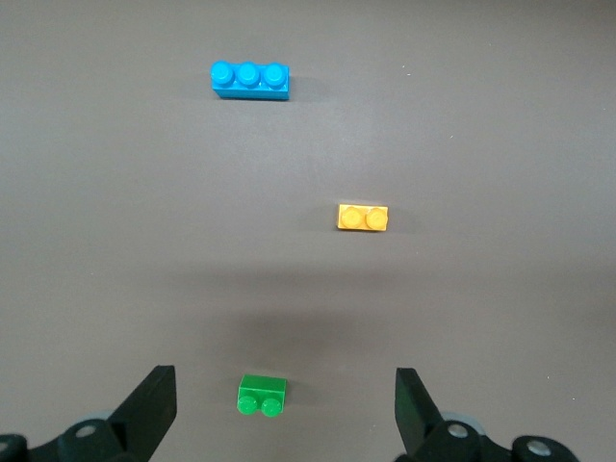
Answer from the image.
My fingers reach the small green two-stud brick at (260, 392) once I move 6 cm to the left, 18 cm down and 32 cm forward.
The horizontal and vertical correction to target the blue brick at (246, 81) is 7 cm to the left and 22 cm up.
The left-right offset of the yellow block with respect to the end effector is 6 cm to the right.
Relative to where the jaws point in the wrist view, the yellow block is 6 cm up.
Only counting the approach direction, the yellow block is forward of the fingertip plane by 31 cm.
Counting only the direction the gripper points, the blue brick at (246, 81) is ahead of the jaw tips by 31 cm.
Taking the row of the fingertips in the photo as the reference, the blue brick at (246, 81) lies above it.
